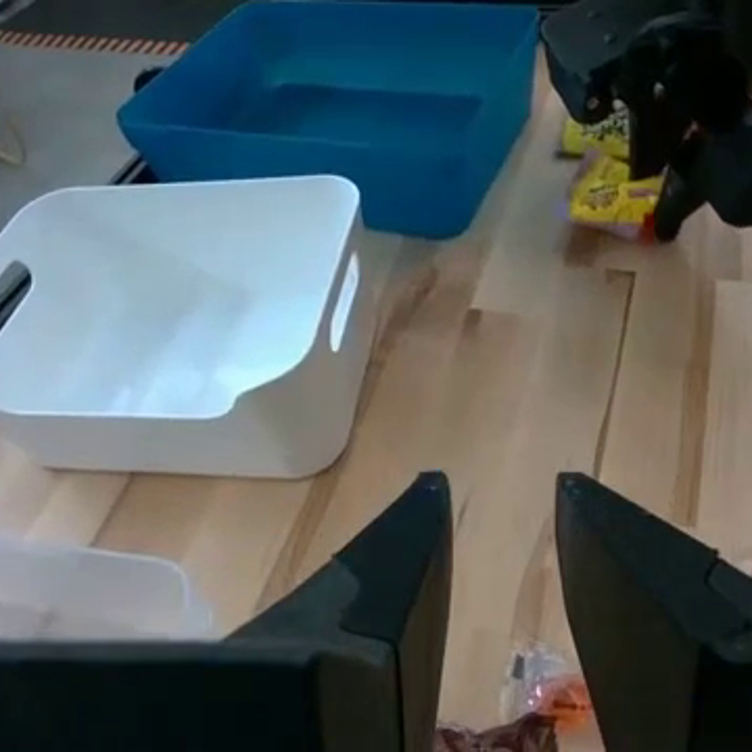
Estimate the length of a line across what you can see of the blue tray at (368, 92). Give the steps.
True span: about 27.6 cm
Edges: (122, 106), (523, 124)
Span in the image = sqrt((523 - 122)^2 + (124 - 106)^2) = 401 px
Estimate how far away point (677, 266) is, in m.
0.386
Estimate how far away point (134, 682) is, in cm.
3.5
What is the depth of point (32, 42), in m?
3.051
